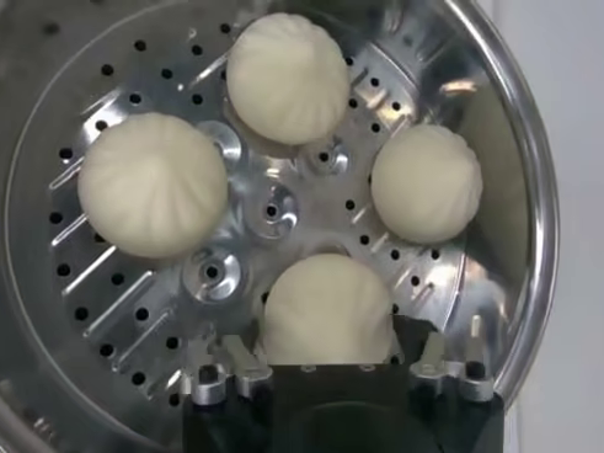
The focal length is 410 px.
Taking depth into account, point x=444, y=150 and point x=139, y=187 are 6.7 inches apart.
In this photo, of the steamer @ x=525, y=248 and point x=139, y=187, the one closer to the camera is point x=139, y=187.
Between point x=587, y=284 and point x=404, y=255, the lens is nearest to point x=404, y=255.
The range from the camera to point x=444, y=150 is 9.4 inches.
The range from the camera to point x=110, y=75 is 9.4 inches.
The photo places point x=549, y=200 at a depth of 8.8 inches.
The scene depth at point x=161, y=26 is 9.8 inches.
